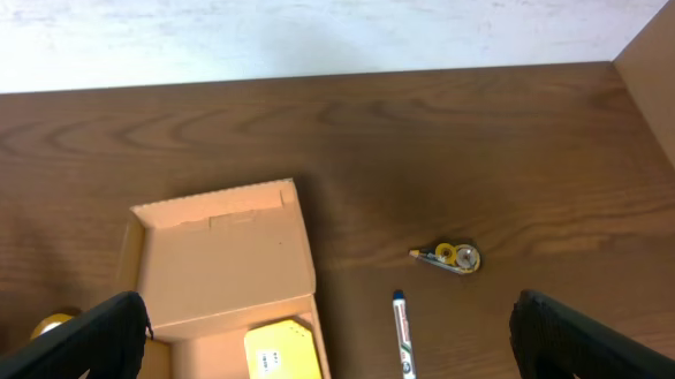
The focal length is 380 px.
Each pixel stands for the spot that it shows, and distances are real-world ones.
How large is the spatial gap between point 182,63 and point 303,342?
0.479 m

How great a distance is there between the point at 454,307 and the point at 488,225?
133 mm

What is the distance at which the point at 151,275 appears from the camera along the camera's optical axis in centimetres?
41.7

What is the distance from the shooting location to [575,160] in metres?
0.606

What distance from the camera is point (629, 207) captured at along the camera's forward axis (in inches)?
22.52

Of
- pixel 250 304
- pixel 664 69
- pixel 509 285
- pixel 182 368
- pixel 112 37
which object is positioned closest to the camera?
pixel 250 304

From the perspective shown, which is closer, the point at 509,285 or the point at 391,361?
the point at 391,361

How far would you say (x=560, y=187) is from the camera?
583mm

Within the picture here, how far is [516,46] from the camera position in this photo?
2.133 ft

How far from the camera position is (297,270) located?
0.418 metres

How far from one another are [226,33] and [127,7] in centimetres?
13.9

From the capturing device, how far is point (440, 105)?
64.5 centimetres

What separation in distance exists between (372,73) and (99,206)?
49.5cm

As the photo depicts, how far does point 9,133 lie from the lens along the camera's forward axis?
590 millimetres

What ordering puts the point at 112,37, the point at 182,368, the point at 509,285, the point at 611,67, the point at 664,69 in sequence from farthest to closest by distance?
the point at 611,67 > the point at 664,69 > the point at 112,37 > the point at 509,285 > the point at 182,368

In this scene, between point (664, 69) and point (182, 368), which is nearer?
point (182, 368)

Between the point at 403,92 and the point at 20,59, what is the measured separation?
0.628 meters

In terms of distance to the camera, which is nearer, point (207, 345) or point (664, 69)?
point (207, 345)

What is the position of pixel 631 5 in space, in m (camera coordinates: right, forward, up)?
(0.466, 0.598, 0.292)

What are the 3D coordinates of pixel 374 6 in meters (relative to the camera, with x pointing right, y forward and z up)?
(0.055, 0.552, 0.272)

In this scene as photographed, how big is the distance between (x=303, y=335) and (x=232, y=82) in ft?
1.447

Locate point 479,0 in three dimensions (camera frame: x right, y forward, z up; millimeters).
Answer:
(214, 562, 285)

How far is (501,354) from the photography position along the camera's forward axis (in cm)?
47.2
